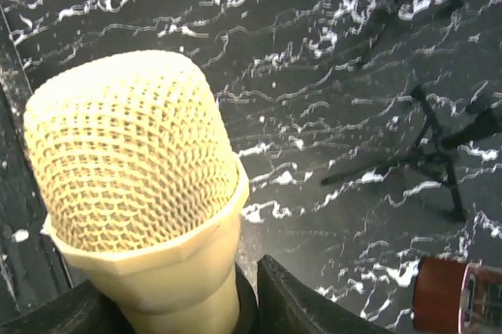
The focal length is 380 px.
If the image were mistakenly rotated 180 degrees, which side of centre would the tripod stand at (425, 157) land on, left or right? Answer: left
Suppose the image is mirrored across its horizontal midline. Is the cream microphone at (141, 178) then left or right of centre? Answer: left
